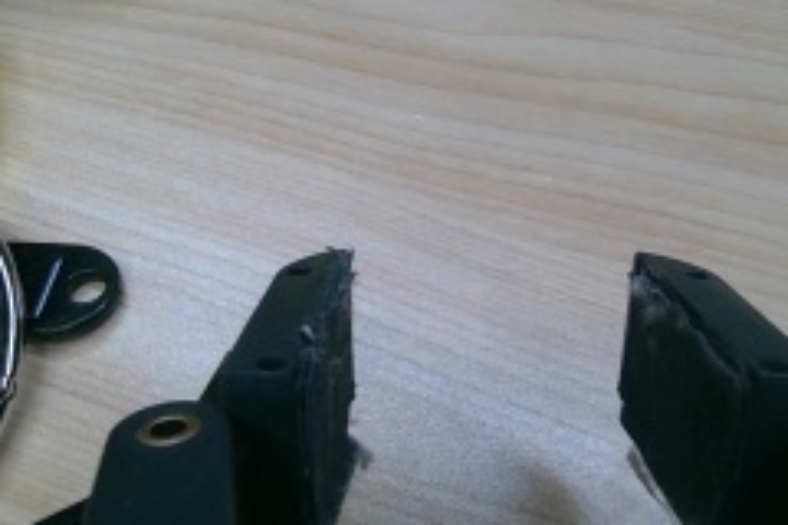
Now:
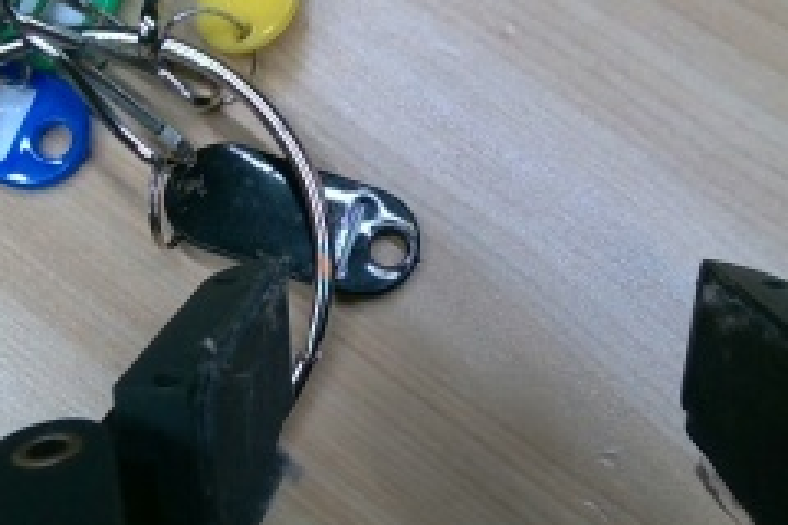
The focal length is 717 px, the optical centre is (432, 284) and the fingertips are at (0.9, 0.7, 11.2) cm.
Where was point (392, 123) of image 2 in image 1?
[84, 194]
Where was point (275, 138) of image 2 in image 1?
out of view
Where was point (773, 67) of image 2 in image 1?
[431, 85]
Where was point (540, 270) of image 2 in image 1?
[251, 278]
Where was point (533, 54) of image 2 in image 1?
[215, 119]
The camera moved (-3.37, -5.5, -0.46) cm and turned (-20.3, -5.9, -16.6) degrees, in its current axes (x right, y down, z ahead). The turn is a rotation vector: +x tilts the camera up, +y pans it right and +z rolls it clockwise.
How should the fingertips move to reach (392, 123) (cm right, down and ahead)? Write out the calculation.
Match in image 1: (84, 194)
Lens distortion: small
With the camera's turn undone = (84, 194) rotated by (20.3, 5.9, 16.6) degrees = (212, -175)
Disparity in y = -175 − 123 = -298 px
Pixels from centre = -175 − 284 = -459 px
Depth = (focal length × move down − pixels from centre × move ahead) / disparity = (717 × (-5.5) − (-459) × (-0.46)) / (-298) = (-3943.5 − 211.14) / (-298) = -4154.64 / (-298) = 13.9 cm
Right of the camera = (x − centre x) × depth / focal length = (392 − 432) × 13.9 / 717 = -0.8 cm
Down from the camera = (y − centre y) × depth / focal length = (123 − 284) × 13.9 / 717 = -3.1 cm
From the fingertips = (right, down, depth) − fingertips = (-0.8, -3.1, 13.9) − (0.9, 0.7, 11.2) = (-1.7, -3.8, 2.7) cm
Between the fingers? no
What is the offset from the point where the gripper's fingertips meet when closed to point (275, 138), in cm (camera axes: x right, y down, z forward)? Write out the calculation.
Match in image 1: out of view, so can't triangulate
Estimated depth ≈ 12.7 cm
Right of the camera = (x − centre x) × depth / focal length = (275 − 432) × 12.7 / 717 = -2.8 cm
Down from the camera = (y − centre y) × depth / focal length = (138 − 284) × 12.7 / 717 = -2.6 cm
From the fingertips = (right, down, depth) − fingertips = (-2.8, -2.6, 12.7) − (0.9, 0.7, 11.2) = (-3.7, -3.3, 1.5) cm
Between the fingers? no
